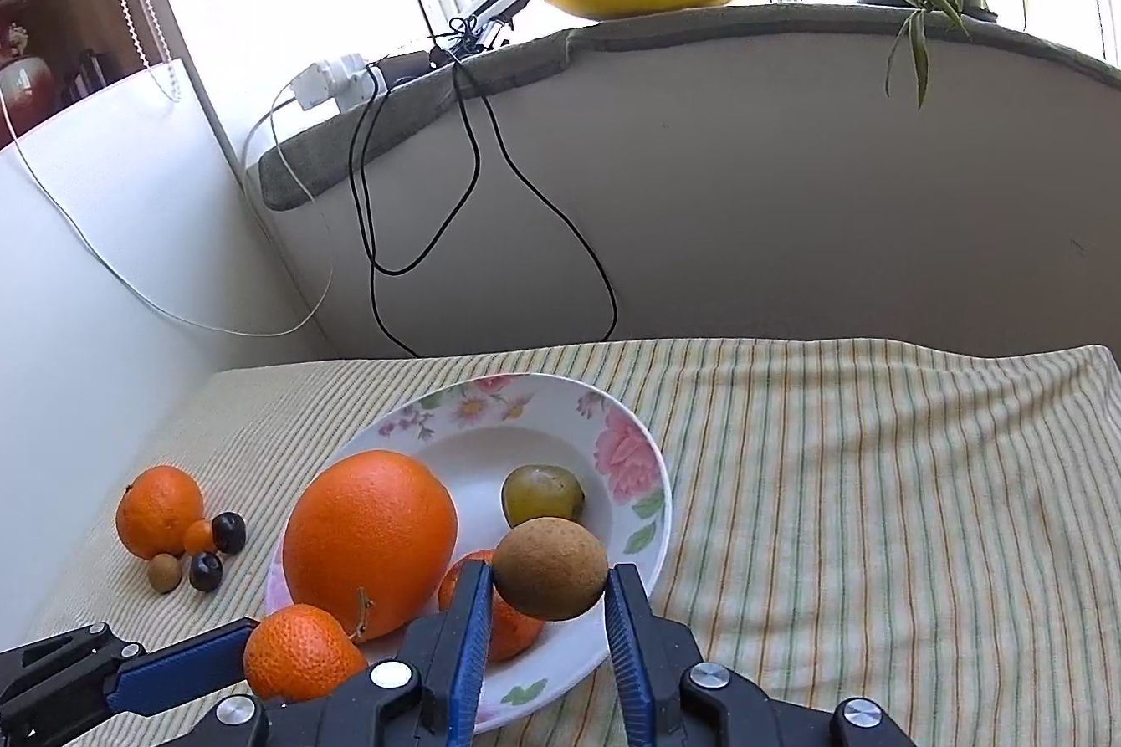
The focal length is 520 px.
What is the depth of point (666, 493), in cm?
17.6
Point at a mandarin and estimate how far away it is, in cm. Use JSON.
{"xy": [299, 656], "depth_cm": 11.2}
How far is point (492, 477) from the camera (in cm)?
24.5
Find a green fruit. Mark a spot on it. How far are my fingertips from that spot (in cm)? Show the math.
Where the fingertips would meet: pixel (547, 590), depth: about 12.9 cm
Green fruit: pixel (543, 493), depth: about 20.0 cm
Forward = object depth - fingertip depth = 20.0 - 12.9 = 7.1 cm
Right of the fingertips: about -0.1 cm
Down from the fingertips: about -1.9 cm
Distance = sqrt(forward^2 + right^2 + down^2) = sqrt(7.1^2 + (-0.1)^2 + (-1.9)^2) = 7.4 cm
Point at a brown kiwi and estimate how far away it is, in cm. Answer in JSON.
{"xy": [550, 565], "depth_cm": 11.2}
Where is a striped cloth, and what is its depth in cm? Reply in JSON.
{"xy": [916, 522], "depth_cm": 16.5}
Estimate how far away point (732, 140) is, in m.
0.339
